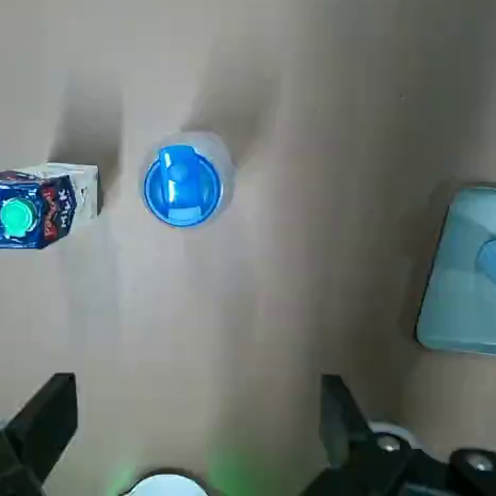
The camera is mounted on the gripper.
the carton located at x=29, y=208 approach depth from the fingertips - 27cm
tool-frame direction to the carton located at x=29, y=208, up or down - Up
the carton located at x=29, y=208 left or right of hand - Left
